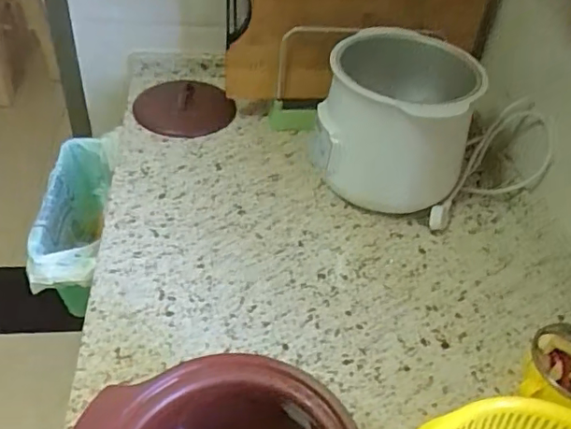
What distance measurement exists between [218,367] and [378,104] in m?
0.365

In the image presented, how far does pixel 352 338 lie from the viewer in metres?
0.636

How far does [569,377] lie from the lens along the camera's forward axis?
1.876 feet

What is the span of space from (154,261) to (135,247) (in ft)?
0.119

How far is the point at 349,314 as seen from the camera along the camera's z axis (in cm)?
66.0

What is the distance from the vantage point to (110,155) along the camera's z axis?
0.947 m

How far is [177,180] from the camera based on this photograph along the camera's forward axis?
2.704 ft

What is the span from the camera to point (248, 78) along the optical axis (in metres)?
0.916

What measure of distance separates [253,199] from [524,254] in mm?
379

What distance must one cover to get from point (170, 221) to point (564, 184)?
534mm

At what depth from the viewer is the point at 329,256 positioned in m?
0.730

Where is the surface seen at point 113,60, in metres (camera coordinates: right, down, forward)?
(-0.322, -0.289, 1.051)

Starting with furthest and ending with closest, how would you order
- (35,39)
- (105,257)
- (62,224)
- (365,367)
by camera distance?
(35,39) → (62,224) → (105,257) → (365,367)

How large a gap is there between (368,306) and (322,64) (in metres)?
0.402

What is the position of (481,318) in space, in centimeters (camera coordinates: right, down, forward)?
(23.5, 12.4, 66.9)

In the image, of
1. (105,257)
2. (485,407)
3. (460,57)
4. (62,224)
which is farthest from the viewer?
(62,224)

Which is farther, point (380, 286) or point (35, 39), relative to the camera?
point (35, 39)

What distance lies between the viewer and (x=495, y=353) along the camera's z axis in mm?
632

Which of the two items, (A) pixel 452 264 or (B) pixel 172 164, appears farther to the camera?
(B) pixel 172 164

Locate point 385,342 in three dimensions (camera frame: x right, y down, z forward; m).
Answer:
(0.114, 0.145, 0.634)

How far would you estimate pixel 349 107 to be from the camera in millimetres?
696

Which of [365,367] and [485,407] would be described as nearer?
[485,407]

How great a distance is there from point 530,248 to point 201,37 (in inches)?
25.64
